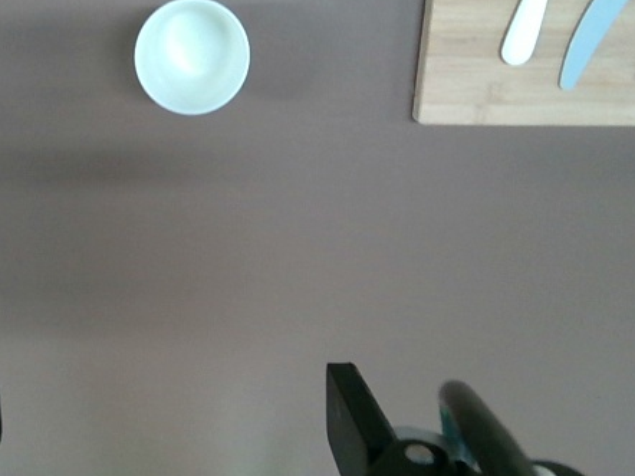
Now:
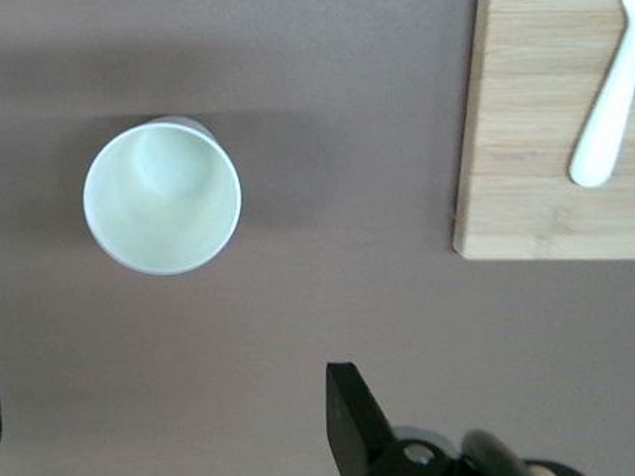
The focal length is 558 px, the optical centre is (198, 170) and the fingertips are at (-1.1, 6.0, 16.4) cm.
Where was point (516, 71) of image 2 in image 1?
out of view
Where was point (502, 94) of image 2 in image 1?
out of view
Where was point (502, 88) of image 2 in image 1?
out of view
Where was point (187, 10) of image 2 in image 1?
out of view
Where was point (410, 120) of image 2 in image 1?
[381, 12]
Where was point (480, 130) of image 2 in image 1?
[434, 19]
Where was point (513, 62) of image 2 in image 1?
out of view
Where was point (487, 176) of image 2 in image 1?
[439, 56]
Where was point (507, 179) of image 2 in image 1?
[454, 59]
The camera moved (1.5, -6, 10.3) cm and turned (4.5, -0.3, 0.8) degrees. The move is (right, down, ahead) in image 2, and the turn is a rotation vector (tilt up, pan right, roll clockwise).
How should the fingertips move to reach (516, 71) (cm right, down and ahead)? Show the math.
In image 1: out of view, so can't triangulate
Estimated depth ~ 31.1 cm
Right of the camera ~ 17.9 cm
Down from the camera ~ -5.6 cm
Offset = (right, down, depth) - fingertips = (17.9, -5.6, 31.1) - (-1.1, 6.0, 16.4) = (19.0, -11.6, 14.7) cm
Between the fingers? no
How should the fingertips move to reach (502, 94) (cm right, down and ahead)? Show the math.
In image 1: out of view, so can't triangulate
Estimated depth ~ 31.5 cm
Right of the camera ~ 17.3 cm
Down from the camera ~ -4.4 cm
Offset = (right, down, depth) - fingertips = (17.3, -4.4, 31.5) - (-1.1, 6.0, 16.4) = (18.4, -10.4, 15.1) cm
Between the fingers? no
